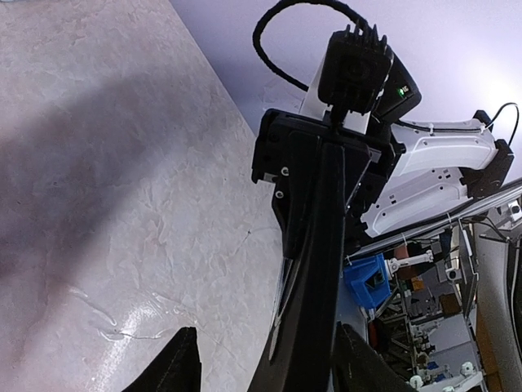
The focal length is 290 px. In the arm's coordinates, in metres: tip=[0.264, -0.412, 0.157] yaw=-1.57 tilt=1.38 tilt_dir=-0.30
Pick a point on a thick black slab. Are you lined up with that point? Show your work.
Thick black slab: at (313, 270)
Where the gripper would land if it went straight down: (83, 353)
Gap right in the picture ≈ -0.008 m, ignoring height (the point only appears right of the landing spot because of the viewpoint)
Gap up in the picture ≈ 0.018 m
Picture right, in the arm's axes = (cos(yaw), sin(yaw)) = (cos(-1.57), sin(-1.57)) = (0.001, -1.000)
Picture up, in the arm's axes = (-sin(yaw), cos(yaw)) = (1.000, 0.001)
Move = gap right × picture right + gap up × picture up = -0.008 × (0.001, -1.000) + 0.018 × (1.000, 0.001) = (0.018, 0.008) m
Target = tip + move = (0.264, -0.412) + (0.018, 0.008) = (0.282, -0.404) m
Distance to move = √(0.018² + 0.008²) = 0.01970 m
Lined up (within 0.02 m)? 0.01970 < 0.02, so yes
